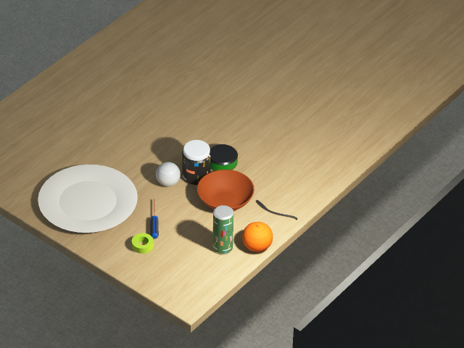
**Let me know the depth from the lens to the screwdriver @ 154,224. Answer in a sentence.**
The distance between the lens and the screwdriver @ 154,224 is 15.7 ft.

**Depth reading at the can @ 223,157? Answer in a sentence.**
The can @ 223,157 has a depth from the camera of 16.3 ft.

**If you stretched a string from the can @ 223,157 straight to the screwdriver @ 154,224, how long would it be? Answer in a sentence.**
The vector from the can @ 223,157 to the screwdriver @ 154,224 has a length of 1.0 ft.

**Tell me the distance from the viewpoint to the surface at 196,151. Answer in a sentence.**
The camera is separated from the surface at 196,151 by 16.0 ft.

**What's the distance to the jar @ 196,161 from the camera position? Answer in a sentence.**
From the viewpoint of this photo, the jar @ 196,161 is 15.9 ft away.

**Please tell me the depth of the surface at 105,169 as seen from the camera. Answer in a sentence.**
The surface at 105,169 lies at roughly 16.2 ft from the camera.

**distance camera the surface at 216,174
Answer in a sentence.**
The camera is separated from the surface at 216,174 by 16.1 ft.

